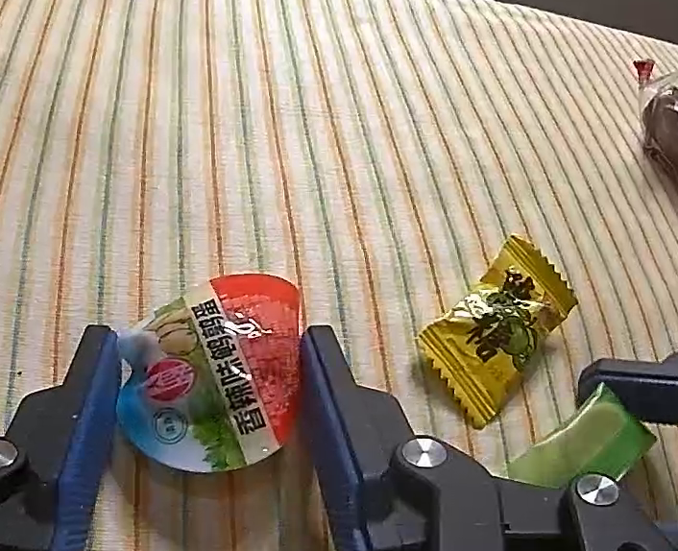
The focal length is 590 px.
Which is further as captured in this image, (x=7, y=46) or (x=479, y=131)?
(x=479, y=131)

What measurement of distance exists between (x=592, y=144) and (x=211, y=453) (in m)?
0.182

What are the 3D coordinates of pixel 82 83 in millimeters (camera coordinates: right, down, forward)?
(-75, -56, 156)

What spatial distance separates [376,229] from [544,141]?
86mm

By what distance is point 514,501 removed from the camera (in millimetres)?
82

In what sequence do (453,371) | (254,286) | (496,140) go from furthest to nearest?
(496,140) → (453,371) → (254,286)

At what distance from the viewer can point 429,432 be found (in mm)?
132

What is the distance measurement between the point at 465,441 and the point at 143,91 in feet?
0.426

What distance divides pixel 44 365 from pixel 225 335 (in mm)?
40

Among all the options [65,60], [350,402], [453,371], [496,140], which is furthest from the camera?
[496,140]

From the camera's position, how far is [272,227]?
149 millimetres

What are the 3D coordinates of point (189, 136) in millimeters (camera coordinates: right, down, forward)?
(-41, -38, 157)

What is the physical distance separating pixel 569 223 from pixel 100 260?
0.143 metres

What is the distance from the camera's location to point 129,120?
153 millimetres

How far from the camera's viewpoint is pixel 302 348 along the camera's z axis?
11.7cm

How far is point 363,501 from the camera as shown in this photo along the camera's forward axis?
0.079 meters

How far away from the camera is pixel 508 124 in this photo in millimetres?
202

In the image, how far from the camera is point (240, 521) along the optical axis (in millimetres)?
109

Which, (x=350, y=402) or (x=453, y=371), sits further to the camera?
(x=453, y=371)

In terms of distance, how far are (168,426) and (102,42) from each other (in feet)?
0.424

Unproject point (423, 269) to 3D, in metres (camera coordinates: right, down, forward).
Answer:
(0.023, -0.001, 0.156)

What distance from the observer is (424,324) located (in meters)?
0.147

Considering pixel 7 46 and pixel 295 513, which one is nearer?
pixel 295 513
